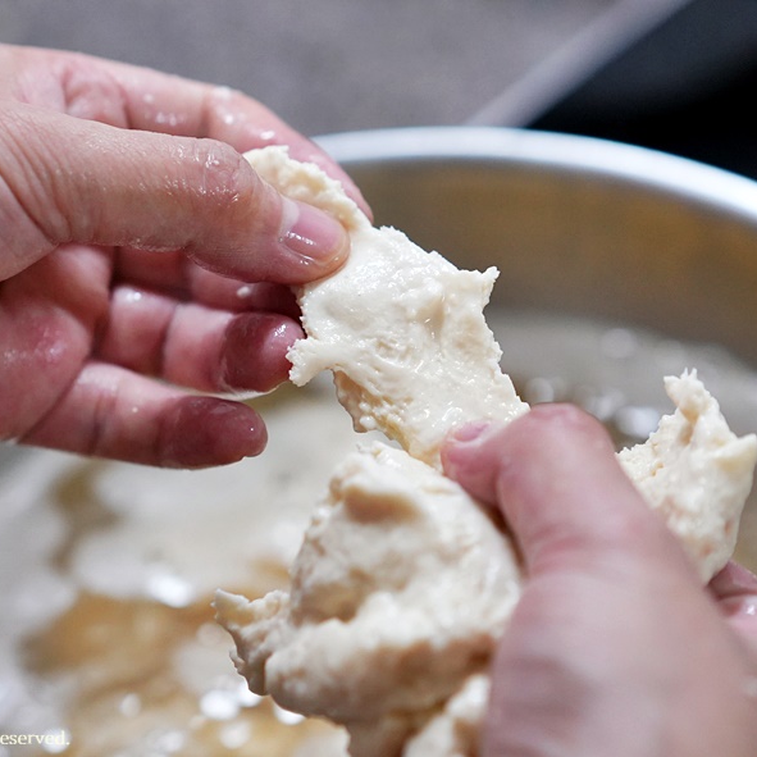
Of the spot at (598, 162) and the spot at (26, 409), is the latter farther from the camera? Write 1 for yes and 0 for no.

0

checking depth order, the torn dough piece at (395, 327) or the spot at (89, 352) nearer the camera?

the torn dough piece at (395, 327)

The spot at (598, 162) and the torn dough piece at (395, 327): distance (mm)?

106 millimetres

How far away from the viewer does the spot at (5, 297) sit (mm)?

280 millimetres

What's the as-the-crow-flies distance from the spot at (5, 297) to the spot at (26, 409) (mm)?

23 millimetres

